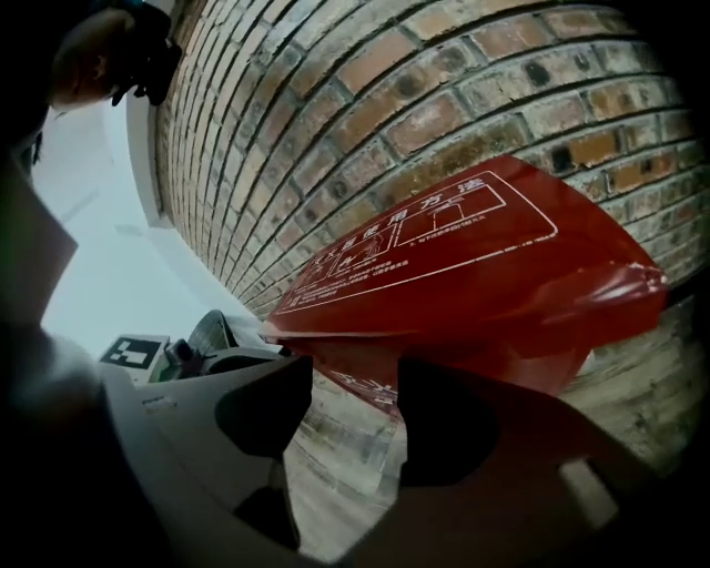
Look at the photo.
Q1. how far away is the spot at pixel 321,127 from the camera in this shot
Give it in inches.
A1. approximately 8.3 inches

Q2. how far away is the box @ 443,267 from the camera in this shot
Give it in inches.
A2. approximately 3.2 inches

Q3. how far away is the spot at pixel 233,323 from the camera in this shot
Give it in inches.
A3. approximately 39.9 inches

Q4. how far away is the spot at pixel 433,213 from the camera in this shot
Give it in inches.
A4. approximately 4.8 inches

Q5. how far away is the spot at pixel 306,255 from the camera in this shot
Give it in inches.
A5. approximately 17.1 inches

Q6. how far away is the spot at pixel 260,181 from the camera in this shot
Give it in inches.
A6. approximately 12.8 inches

